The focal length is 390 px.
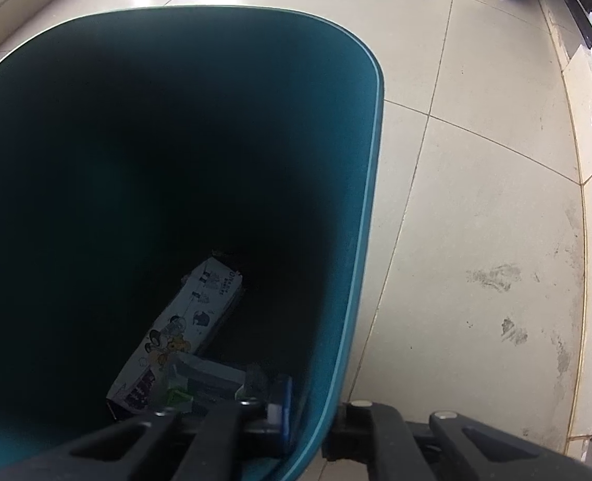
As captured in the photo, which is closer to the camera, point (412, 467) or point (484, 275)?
point (412, 467)

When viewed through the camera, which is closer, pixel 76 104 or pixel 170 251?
pixel 76 104

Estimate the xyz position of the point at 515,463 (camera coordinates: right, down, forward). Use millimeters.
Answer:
(41, 40, 55)

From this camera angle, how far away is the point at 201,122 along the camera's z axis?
213mm

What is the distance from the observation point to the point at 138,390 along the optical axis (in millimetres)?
261

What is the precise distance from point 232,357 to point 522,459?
0.281 meters

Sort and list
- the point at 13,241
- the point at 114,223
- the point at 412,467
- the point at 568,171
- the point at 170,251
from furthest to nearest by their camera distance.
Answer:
the point at 568,171 > the point at 170,251 > the point at 114,223 > the point at 13,241 > the point at 412,467

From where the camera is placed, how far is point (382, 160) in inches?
18.55

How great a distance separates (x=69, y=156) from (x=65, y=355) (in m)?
0.138

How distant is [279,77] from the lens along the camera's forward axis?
175mm

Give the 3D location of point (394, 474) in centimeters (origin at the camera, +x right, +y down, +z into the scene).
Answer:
(1.7, 4.0, 5.7)

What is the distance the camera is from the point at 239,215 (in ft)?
0.939

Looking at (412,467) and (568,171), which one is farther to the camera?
(568,171)

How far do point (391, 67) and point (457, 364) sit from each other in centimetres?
46.2

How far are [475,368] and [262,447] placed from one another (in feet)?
1.096

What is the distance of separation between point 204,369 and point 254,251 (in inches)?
4.08

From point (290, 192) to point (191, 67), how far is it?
3.92 inches

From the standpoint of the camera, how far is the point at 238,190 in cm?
26.3

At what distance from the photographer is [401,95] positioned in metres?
0.539

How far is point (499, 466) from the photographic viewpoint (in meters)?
0.055

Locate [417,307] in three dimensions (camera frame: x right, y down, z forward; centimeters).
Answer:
(12.4, 6.7, 38.0)

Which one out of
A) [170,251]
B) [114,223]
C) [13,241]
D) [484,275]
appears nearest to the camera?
[13,241]

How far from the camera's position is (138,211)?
277 mm
